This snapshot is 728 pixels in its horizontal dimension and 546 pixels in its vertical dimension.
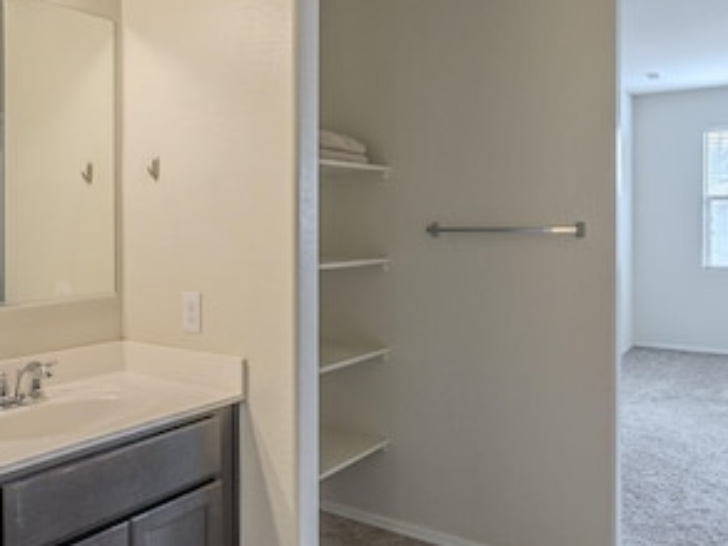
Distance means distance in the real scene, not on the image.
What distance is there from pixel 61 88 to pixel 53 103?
53 mm

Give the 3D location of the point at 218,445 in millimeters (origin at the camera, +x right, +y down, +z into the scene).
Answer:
(-407, 469, 1917)

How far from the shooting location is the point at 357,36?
118 inches

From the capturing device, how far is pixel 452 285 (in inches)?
112

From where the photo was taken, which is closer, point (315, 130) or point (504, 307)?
point (315, 130)

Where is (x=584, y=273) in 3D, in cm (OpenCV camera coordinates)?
(80, -1, 255)

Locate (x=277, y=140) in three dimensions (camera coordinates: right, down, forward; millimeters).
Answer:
(-238, -366, 1846)

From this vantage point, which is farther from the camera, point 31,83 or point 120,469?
point 31,83

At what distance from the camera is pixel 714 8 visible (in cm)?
427

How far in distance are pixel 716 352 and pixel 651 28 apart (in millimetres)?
3736

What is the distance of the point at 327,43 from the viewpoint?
310 cm

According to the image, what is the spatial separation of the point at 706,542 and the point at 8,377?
2750mm

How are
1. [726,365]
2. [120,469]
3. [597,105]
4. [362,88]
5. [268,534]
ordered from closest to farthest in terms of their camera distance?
1. [120,469]
2. [268,534]
3. [597,105]
4. [362,88]
5. [726,365]

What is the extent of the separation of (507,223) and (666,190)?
5.14m

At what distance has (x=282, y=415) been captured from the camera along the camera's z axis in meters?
1.91

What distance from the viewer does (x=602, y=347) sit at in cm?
254

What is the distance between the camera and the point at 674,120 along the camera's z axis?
6.99 meters

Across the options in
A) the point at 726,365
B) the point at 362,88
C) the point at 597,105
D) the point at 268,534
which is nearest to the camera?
the point at 268,534

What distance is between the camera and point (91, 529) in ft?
5.22

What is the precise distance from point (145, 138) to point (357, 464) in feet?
5.80

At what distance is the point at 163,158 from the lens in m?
2.09

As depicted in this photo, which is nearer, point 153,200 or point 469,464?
point 153,200

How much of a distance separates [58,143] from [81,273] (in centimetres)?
41
